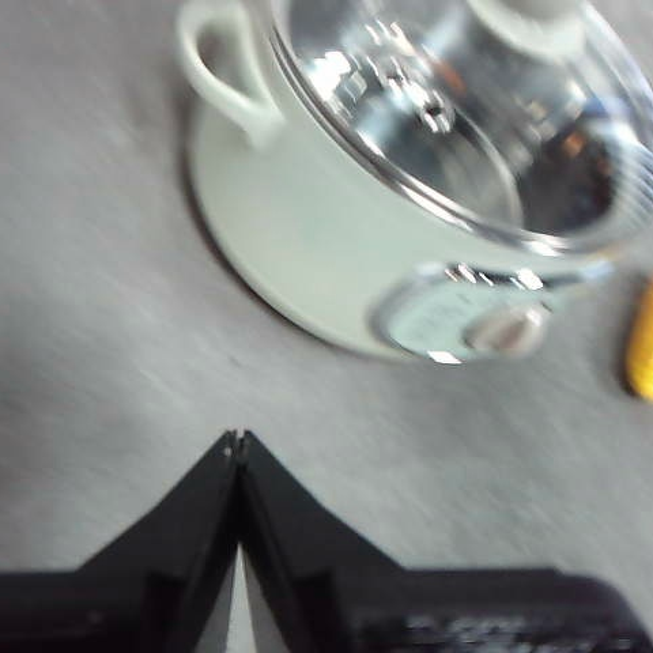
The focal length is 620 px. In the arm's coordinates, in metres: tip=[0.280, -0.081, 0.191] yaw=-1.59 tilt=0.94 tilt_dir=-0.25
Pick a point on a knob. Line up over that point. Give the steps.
Knob: at (506, 332)
Going straight down, the gripper lands at: (118, 586)
Gap right in the image ≈ 0.170 m
Gap up in the image ≈ 0.112 m
Image right, in the arm's axes = (cos(yaw), sin(yaw)) = (cos(-1.59), sin(-1.59)) = (-0.019, -1.000)
Image up, in the arm's axes = (-sin(yaw), cos(yaw)) = (1.000, -0.019)
Move = gap right · image right + gap up · image up = 0.170 · (-0.019, -1.000) + 0.112 · (1.000, -0.019) = (0.109, -0.172) m
Goal = tip + move = (0.280, -0.081) + (0.109, -0.172) = (0.389, -0.253) m
Distance to move = √(0.109² + (-0.172)²) = 0.204 m
Already lined up (within 0.02 m)? 0.204 ≥ 0.02, so no
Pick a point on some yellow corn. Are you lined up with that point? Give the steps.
Yellow corn: at (642, 373)
Going straight down, the gripper lands at: (118, 586)
Gap right in the image ≈ 0.343 m
Gap up in the image ≈ 0.149 m
Image right, in the arm's axes = (cos(yaw), sin(yaw)) = (cos(-1.59), sin(-1.59)) = (-0.019, -1.000)
Image up, in the arm's axes = (-sin(yaw), cos(yaw)) = (1.000, -0.019)
Move = gap right · image right + gap up · image up = 0.343 · (-0.019, -1.000) + 0.149 · (1.000, -0.019) = (0.142, -0.346) m
Goal = tip + move = (0.280, -0.081) + (0.142, -0.346) = (0.422, -0.427) m
Distance to move = √(0.142² + (-0.346)²) = 0.374 m
Lined up (within 0.02 m)? 0.374 ≥ 0.02, so no
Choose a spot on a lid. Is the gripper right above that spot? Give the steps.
Lid: at (476, 114)
Going straight down, the gripper lands at: (118, 586)
Gap right in the image ≈ 0.209 m
Gap up in the image ≈ 0.304 m
Image right, in the arm's axes = (cos(yaw), sin(yaw)) = (cos(-1.59), sin(-1.59)) = (-0.019, -1.000)
Image up, in the arm's axes = (-sin(yaw), cos(yaw)) = (1.000, -0.019)
Move = gap right · image right + gap up · image up = 0.209 · (-0.019, -1.000) + 0.304 · (1.000, -0.019) = (0.300, -0.215) m
Goal = tip + move = (0.280, -0.081) + (0.300, -0.215) = (0.580, -0.296) m
Distance to move = √(0.300² + (-0.215)²) = 0.369 m
Lined up (within 0.02 m)? 0.369 ≥ 0.02, so no
